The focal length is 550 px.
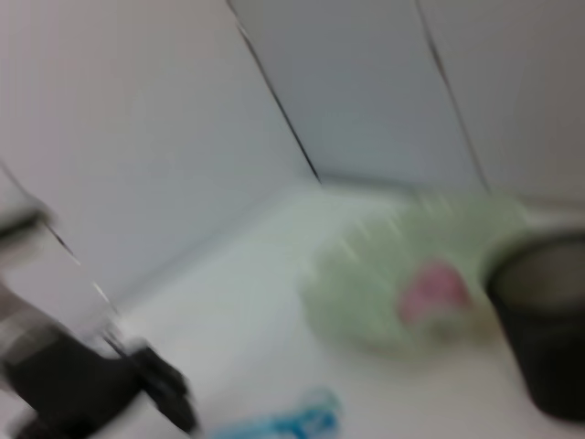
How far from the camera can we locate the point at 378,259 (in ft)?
1.92

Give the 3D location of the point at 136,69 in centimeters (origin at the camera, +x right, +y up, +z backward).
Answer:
(-23.8, 22.3, -81.7)

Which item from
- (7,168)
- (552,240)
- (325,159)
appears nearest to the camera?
(552,240)

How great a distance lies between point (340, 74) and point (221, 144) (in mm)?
256

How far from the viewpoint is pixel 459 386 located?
1.362 feet

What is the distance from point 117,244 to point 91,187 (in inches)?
3.75

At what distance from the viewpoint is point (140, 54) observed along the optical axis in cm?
81.6

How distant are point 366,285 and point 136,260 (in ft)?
1.44

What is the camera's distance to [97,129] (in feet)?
2.65

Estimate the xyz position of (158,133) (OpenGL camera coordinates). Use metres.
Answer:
(-0.214, 0.134, -0.846)

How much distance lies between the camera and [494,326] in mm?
452

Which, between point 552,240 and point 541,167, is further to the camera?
point 541,167

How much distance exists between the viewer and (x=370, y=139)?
0.76m

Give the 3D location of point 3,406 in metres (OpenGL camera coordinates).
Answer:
(-0.398, -0.250, -0.751)

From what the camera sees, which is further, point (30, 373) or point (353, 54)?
point (353, 54)

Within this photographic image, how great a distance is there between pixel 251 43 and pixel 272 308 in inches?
17.81

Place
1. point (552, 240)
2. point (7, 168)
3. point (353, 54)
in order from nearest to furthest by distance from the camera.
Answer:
point (552, 240)
point (353, 54)
point (7, 168)

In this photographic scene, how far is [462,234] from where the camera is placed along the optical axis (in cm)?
55.7

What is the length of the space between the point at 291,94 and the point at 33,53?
0.37 metres

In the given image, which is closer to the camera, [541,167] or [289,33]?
[541,167]

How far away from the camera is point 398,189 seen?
762 mm

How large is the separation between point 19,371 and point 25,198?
0.45 metres

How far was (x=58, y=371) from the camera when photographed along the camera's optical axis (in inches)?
15.46
